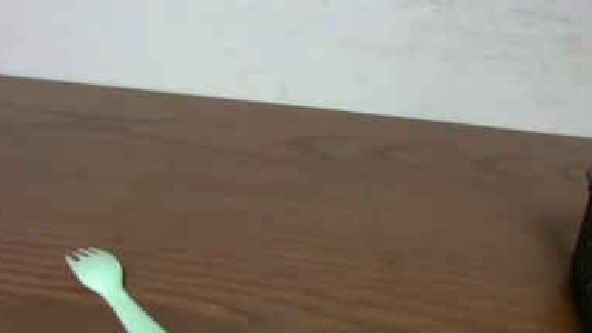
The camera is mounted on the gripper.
[request] Which is further off, the surface at x=369, y=181 or the surface at x=495, y=247?
[reply] surface at x=369, y=181
[request] Please verify whether the lens is less than 500 mm from the surface at x=591, y=318. Yes or no?
[reply] yes
[request] If you measured from the camera, would the surface at x=489, y=158 or the surface at x=113, y=71 be closer?
[reply] surface at x=489, y=158
[request] Depth reading at the surface at x=381, y=173? [millimeters] Just the number.
[reply] 490
[request] I'd like the distance from the camera to the surface at x=137, y=145. [millimeters] Just the number.
[reply] 513
[request] I'd like to know the distance between the surface at x=591, y=318 and the surface at x=495, y=247. [millimeters] Just the number.
[reply] 99
